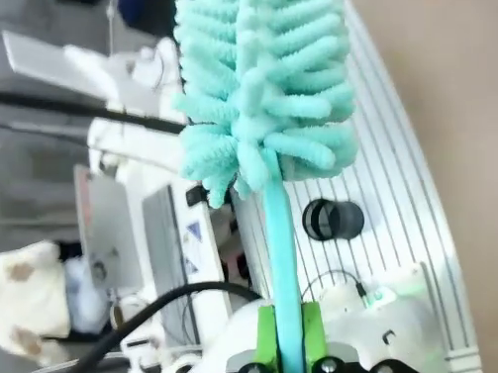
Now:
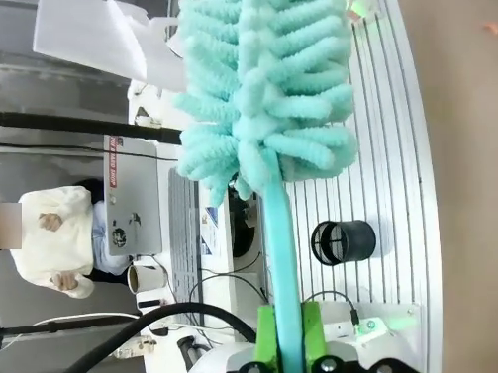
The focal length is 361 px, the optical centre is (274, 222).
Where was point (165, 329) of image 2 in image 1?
[159, 367]
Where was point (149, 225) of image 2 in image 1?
[128, 257]
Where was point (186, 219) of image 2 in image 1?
[167, 242]
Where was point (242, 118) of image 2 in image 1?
moved
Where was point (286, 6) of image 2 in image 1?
moved
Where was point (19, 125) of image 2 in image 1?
[13, 100]
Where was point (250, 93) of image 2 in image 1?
moved
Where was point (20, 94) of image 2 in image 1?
out of view
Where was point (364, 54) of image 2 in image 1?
hidden
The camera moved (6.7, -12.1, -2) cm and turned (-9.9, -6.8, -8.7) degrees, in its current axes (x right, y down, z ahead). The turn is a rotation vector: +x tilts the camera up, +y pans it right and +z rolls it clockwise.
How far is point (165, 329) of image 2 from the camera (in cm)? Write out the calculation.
Match in image 1: (159, 367)
Lens distortion: too large to triangulate
Estimated depth ≈ 94.5 cm
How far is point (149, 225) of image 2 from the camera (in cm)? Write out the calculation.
Match in image 1: (128, 257)
Lens distortion: too large to triangulate
Estimated depth ≈ 92.2 cm
